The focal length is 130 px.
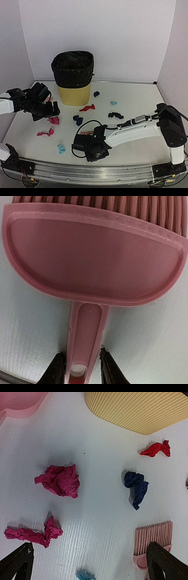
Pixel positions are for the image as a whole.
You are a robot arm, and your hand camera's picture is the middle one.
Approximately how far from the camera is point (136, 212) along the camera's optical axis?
0.07 m

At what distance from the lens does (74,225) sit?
67mm

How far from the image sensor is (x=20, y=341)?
0.08 meters

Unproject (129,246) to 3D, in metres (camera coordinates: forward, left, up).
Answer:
(0.073, -0.021, 0.024)

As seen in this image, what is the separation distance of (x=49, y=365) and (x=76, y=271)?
0.06m

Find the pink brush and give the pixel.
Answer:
(94, 254)

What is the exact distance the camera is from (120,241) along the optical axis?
0.07 metres

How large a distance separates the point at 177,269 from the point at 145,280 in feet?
0.09

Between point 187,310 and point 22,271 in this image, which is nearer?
point 22,271

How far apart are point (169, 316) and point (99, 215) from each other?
0.288 ft

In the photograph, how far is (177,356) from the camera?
10.8 centimetres

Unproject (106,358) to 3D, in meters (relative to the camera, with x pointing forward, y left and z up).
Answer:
(0.081, -0.009, -0.045)

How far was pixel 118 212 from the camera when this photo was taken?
0.07m

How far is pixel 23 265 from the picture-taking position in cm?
6.8

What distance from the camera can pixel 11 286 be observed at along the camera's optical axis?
2.92 inches

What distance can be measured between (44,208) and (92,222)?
0.091 ft
